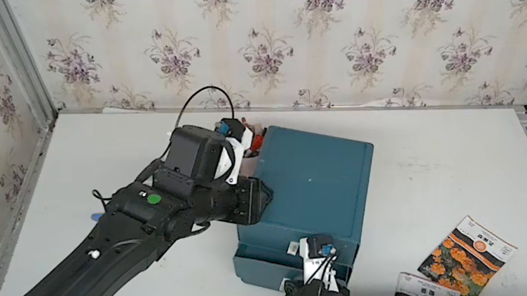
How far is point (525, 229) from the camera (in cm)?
103.5
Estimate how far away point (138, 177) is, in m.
0.620
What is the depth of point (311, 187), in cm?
81.1
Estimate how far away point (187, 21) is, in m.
1.079
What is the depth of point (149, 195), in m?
0.576
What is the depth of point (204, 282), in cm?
91.9
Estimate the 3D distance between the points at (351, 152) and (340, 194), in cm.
9.5
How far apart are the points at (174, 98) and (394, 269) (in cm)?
64.7
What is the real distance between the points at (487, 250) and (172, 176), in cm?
66.7
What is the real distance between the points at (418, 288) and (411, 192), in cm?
22.8
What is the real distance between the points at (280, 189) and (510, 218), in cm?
53.7
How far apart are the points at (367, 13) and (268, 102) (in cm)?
32.0
